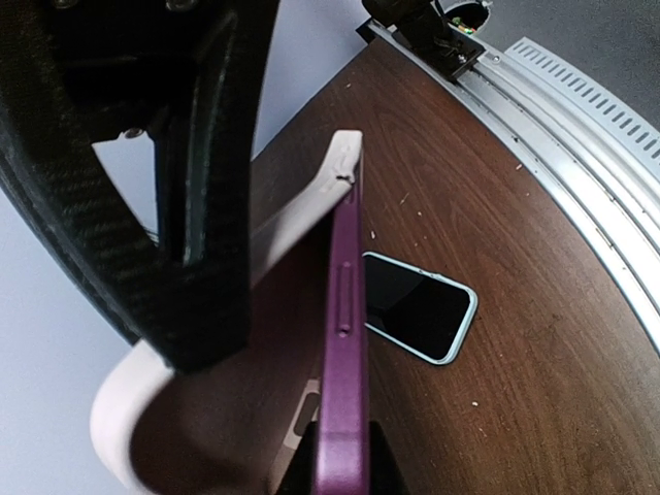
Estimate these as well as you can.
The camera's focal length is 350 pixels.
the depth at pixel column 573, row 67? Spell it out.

twenty-eight centimetres

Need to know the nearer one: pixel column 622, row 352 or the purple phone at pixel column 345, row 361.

the purple phone at pixel column 345, row 361

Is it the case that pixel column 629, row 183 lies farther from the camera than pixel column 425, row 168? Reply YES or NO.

NO

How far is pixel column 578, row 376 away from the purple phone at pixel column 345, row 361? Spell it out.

twenty-six centimetres

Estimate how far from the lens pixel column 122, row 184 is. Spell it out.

seventy centimetres

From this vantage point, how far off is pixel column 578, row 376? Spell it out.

twenty-two centimetres

